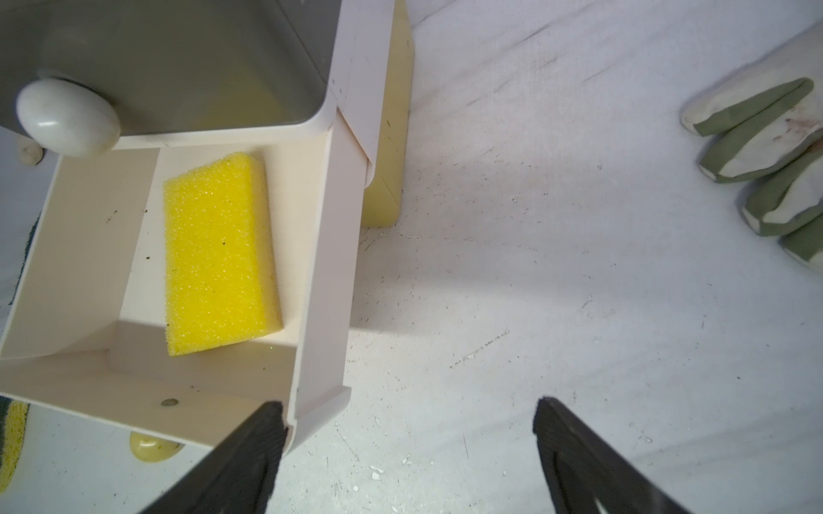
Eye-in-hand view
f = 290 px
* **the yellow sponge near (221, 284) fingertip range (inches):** 6
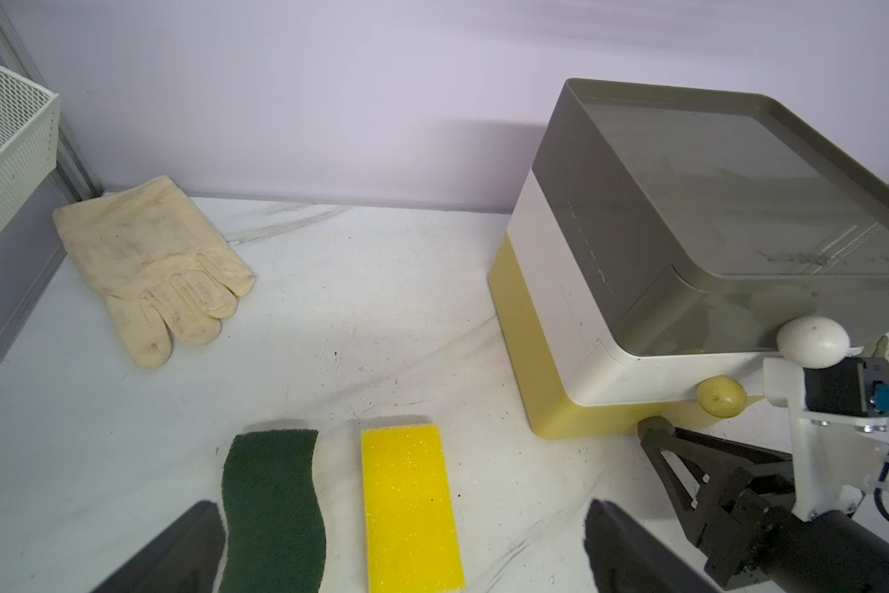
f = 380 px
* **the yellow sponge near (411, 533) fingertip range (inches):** 8
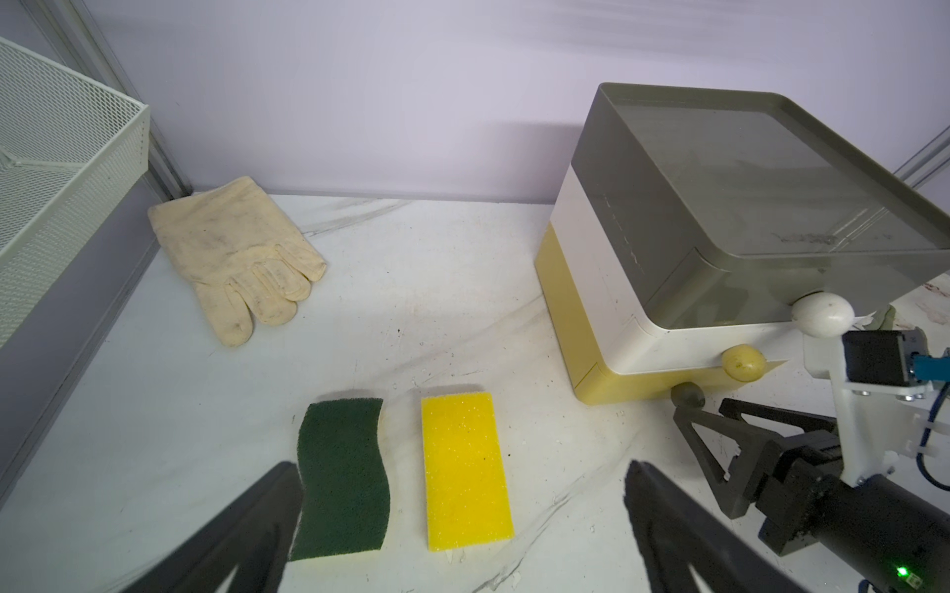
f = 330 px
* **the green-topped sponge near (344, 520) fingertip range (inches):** 9
